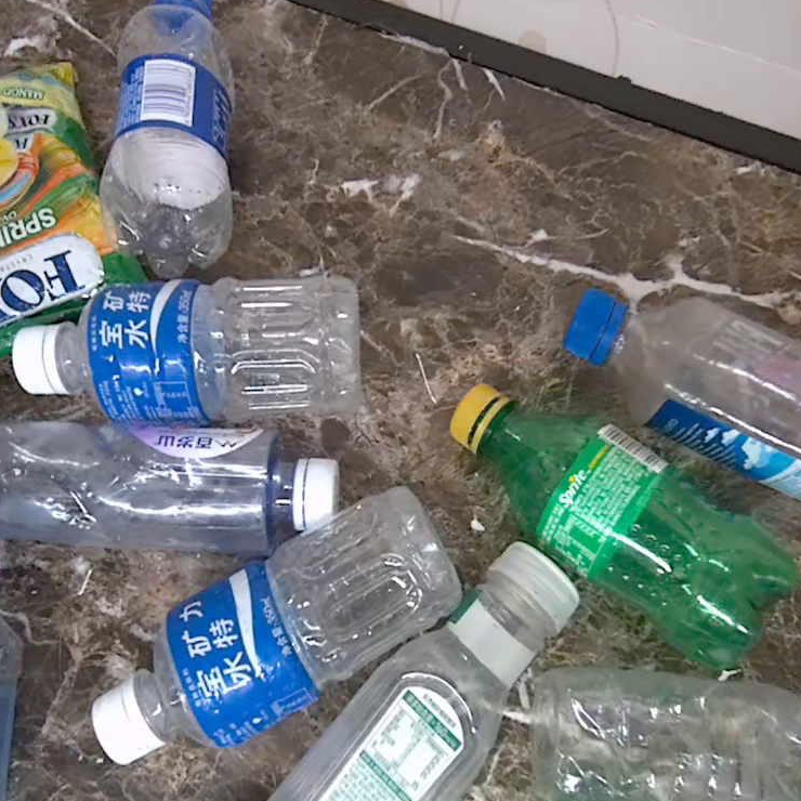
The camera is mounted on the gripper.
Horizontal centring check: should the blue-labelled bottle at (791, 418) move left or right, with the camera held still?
left
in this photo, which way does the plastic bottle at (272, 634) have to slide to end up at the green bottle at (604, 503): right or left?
right
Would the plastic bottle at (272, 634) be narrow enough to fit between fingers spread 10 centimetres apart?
yes
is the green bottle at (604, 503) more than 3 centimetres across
yes
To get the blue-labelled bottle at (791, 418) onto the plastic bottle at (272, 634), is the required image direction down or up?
down
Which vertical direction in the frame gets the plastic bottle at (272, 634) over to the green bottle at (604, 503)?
up
